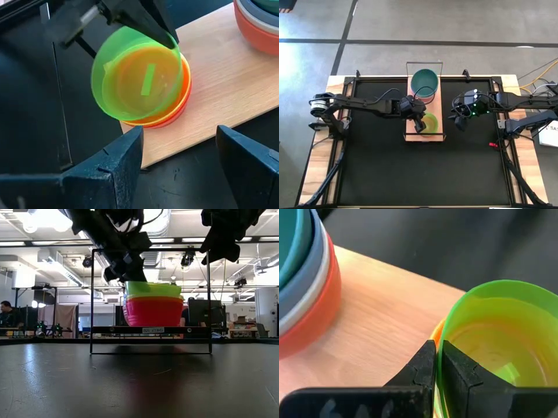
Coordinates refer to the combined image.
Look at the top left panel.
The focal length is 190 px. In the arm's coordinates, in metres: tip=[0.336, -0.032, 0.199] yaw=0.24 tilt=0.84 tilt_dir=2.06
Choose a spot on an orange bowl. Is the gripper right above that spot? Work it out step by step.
Orange bowl: pixel (184, 88)
Going straight down, the gripper lands at: (207, 171)
Error right in the picture ~ -0.015 m
Error up in the picture ~ 0.088 m
Picture right, in the arm's axes = (cos(yaw), sin(yaw)) = (cos(0.24), sin(0.24)) = (0.971, 0.238)
Picture up, in the arm's axes = (-sin(yaw), cos(yaw)) = (-0.238, 0.971)
Move = error right * picture right + error up * picture up = -0.015 * (0.971, 0.238) + 0.088 * (-0.238, 0.971) = (-0.036, 0.082) m
New position = tip + move = (0.336, -0.032) + (-0.036, 0.082) = (0.300, 0.050) m
Length of the move = sqrt((-0.036)**2 + 0.082**2) = 0.090 m
Lined up (within 0.02 m)? 0.090 >= 0.02, so no
